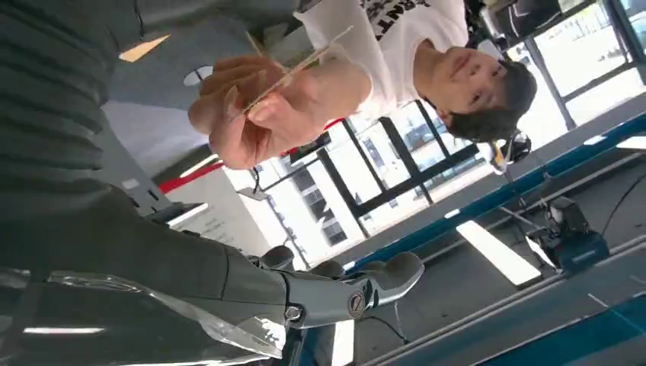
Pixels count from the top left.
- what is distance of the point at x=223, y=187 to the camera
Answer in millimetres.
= 5013
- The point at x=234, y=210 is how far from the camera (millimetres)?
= 5051
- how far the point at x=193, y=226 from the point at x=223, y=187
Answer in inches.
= 28.6
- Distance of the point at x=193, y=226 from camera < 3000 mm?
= No.
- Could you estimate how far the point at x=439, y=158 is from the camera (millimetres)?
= 5156
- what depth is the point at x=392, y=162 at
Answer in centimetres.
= 533.2
